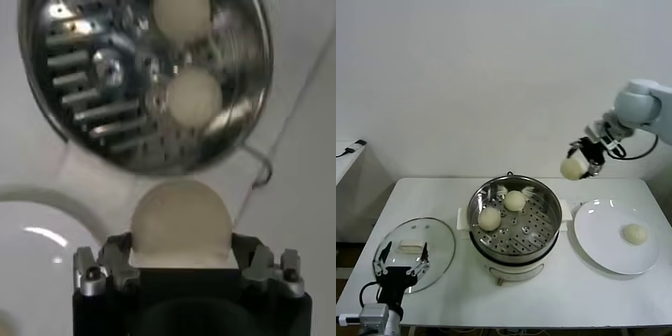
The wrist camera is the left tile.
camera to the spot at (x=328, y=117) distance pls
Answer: Around 69.8 centimetres.
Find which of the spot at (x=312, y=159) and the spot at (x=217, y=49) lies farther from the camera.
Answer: The spot at (x=312, y=159) is deeper.
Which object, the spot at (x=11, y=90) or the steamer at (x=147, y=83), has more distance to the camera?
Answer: Farther: the spot at (x=11, y=90)
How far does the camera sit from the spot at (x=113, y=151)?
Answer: It's about 38.0 centimetres away.
